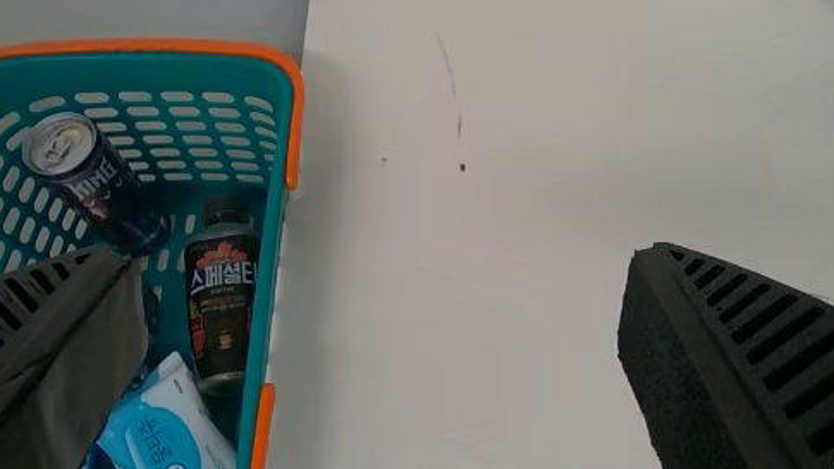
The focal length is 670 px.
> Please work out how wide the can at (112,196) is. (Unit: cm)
5.1 centimeters
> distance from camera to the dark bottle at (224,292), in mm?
526 millimeters
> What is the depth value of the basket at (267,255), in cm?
40.1 centimeters
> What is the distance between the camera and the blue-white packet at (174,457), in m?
0.483 meters
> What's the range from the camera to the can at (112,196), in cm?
52.6 centimeters
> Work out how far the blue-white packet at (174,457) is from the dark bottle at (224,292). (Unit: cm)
12.4 centimeters
